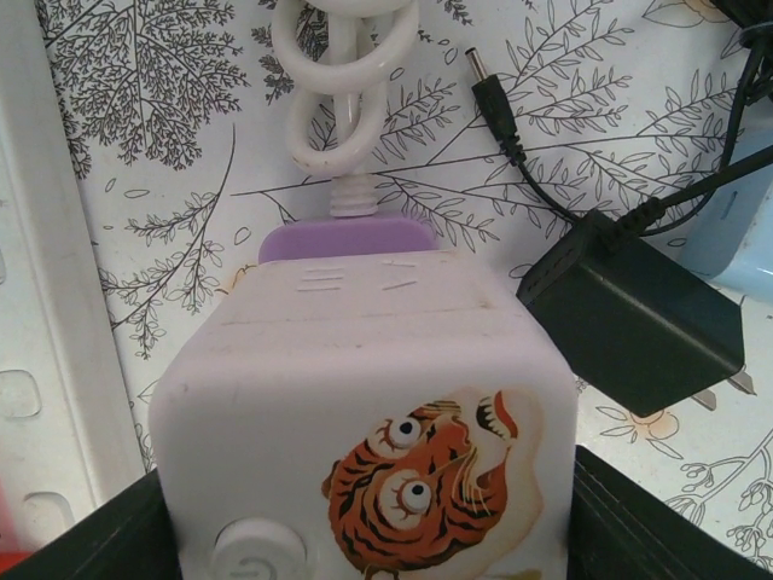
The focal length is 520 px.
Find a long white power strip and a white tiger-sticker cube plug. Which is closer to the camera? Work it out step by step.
Long white power strip: at (16, 181), depth ≈ 14.8 cm
White tiger-sticker cube plug: at (366, 400), depth ≈ 6.7 cm
Comparison: 6.7 < 14.8
Closer to the camera: white tiger-sticker cube plug
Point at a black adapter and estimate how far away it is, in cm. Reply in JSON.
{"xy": [632, 328], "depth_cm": 13.0}
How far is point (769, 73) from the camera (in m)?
0.13
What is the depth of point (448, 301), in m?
0.09
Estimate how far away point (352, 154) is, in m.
0.14
